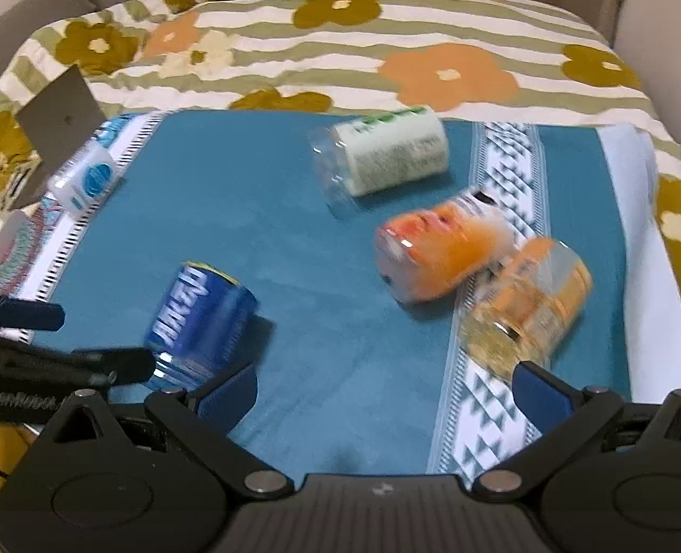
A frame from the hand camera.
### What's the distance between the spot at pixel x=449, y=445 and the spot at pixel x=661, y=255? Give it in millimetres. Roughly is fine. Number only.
193

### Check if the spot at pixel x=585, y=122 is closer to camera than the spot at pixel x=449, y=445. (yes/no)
No

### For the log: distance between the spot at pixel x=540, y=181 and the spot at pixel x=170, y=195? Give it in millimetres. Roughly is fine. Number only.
364

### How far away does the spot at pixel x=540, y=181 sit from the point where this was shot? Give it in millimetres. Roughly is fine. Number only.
328

